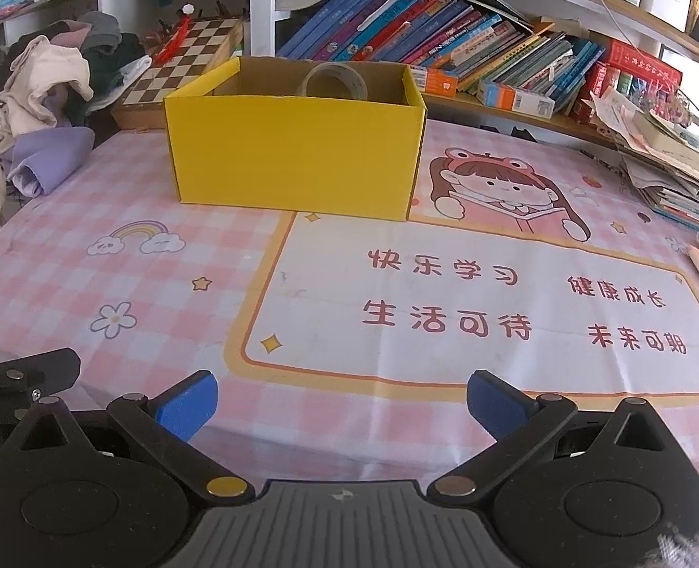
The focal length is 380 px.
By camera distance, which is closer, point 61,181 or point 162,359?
point 162,359

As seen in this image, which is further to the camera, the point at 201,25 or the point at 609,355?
the point at 201,25

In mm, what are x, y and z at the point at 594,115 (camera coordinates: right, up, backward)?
(433, 294, -536)

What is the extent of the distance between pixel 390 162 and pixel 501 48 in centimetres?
49.9

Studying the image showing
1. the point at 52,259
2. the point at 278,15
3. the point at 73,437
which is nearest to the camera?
the point at 73,437

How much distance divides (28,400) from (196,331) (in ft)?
0.537

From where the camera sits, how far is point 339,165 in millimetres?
339

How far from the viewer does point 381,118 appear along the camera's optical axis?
30.6 centimetres

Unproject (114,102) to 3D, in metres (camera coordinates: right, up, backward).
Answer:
(-0.392, 0.305, -0.514)

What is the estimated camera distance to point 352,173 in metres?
0.344

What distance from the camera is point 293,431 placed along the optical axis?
21.3cm

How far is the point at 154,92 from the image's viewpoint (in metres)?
0.517

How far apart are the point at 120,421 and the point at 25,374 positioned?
2.92 inches

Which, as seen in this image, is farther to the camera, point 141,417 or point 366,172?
point 366,172

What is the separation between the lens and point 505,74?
62.7 cm

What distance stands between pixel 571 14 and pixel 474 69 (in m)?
0.319

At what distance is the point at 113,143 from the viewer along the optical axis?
50.1 centimetres

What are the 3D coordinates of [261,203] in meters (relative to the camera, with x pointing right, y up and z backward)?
(-0.086, 0.080, -0.373)

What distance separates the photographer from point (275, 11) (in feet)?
1.847

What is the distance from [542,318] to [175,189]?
0.398 m

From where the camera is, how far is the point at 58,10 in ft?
2.353

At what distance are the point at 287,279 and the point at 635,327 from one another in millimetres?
325

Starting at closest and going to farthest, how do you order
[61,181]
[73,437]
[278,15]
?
[73,437]
[61,181]
[278,15]
